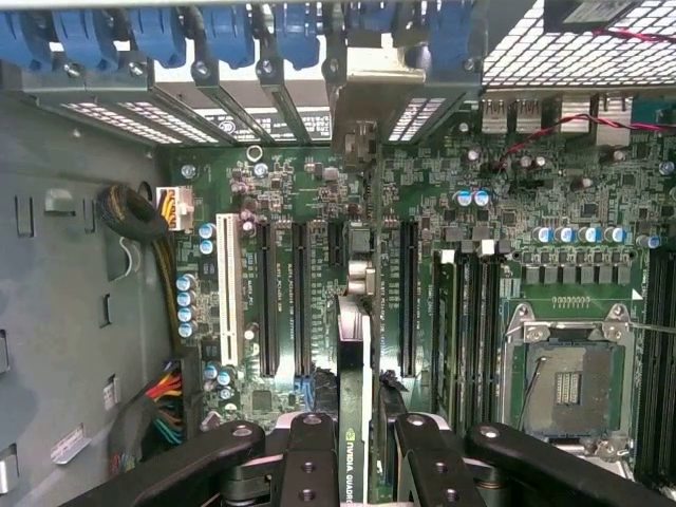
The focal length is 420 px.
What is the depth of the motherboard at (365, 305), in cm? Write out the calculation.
Actual size ≈ 28.1 cm
Opposite edges: (180, 316), (668, 288)
Size in pixels = sqrt((668 - 180)^2 + (316 - 288)^2) = 489 px
Depth = focal length * actual size / size in pixels = 420 * 28.1 / 489 = 24.1 cm
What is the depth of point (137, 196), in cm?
20.2
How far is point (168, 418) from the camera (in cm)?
21.6
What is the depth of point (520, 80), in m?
0.19
